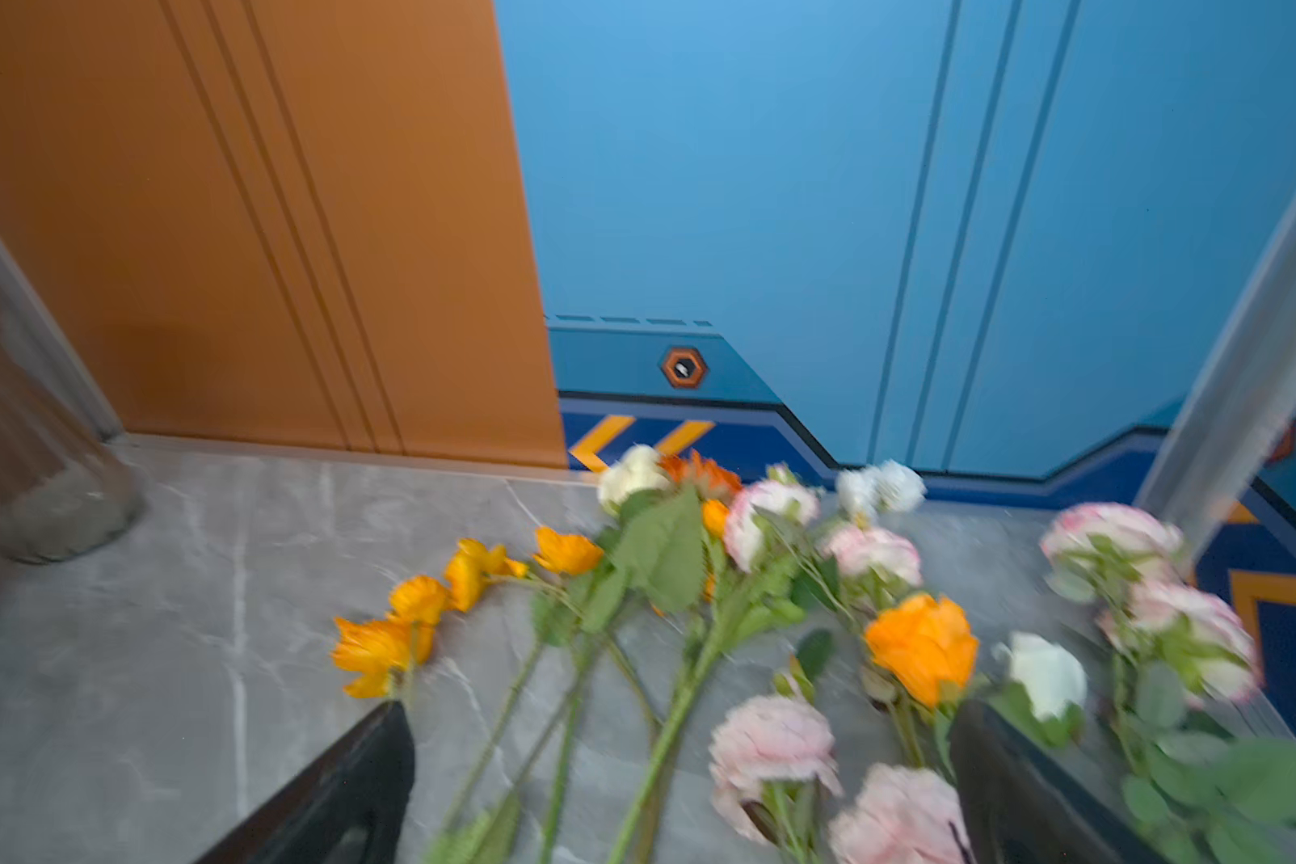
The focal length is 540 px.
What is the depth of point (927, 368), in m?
0.49
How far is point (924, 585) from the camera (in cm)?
45.3
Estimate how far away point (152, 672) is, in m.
0.41
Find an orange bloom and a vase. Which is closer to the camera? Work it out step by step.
Orange bloom: pixel (921, 640), depth ≈ 33.7 cm
Vase: pixel (54, 499), depth ≈ 48.3 cm
Compare the depths: 33.7 < 48.3
Answer: orange bloom
